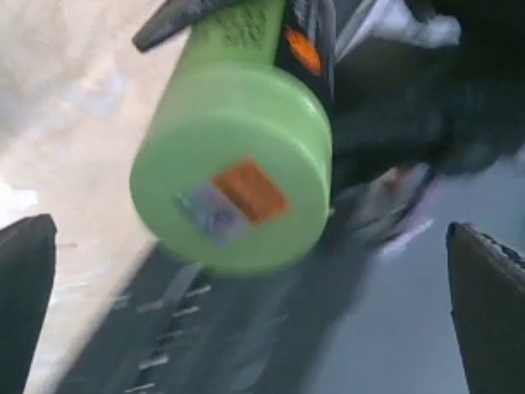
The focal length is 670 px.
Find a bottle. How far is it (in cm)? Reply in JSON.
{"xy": [229, 181], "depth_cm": 16.0}
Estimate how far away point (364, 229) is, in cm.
51.4
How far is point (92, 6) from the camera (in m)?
0.37
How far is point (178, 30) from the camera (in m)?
0.21
